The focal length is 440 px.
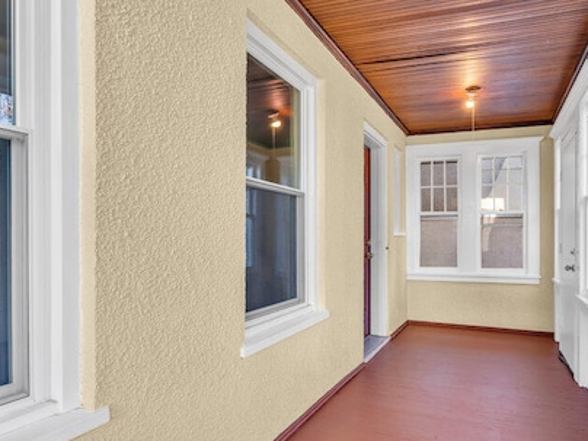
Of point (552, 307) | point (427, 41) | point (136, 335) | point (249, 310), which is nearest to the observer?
point (136, 335)

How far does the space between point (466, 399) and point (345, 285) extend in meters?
1.19

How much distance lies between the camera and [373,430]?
2.59m

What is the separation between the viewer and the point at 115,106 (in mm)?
1463

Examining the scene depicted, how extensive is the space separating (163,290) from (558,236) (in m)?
4.12

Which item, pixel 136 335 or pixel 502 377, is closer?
pixel 136 335

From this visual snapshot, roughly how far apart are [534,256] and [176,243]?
4.58 m

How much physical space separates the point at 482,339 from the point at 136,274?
4.26 m

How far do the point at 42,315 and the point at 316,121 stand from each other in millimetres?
2060

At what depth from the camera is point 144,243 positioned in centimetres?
156

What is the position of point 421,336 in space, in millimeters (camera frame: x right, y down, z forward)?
(1473, 1341, 4852)

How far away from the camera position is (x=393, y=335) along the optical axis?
4.87m

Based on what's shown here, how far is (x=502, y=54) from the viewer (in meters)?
3.18

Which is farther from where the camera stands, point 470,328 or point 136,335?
point 470,328

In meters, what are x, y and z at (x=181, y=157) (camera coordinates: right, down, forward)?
(-0.42, -0.24, 1.73)

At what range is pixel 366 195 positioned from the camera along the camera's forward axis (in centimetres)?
463

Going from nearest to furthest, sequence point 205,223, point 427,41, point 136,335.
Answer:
point 136,335
point 205,223
point 427,41

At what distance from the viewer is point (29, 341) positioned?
134 cm

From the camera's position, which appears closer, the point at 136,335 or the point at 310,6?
the point at 136,335

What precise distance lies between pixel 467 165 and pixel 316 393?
356 cm

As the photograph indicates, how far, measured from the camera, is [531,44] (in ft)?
9.79

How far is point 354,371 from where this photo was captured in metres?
3.56

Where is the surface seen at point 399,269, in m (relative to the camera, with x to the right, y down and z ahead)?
(1.29, 0.60, 5.14)
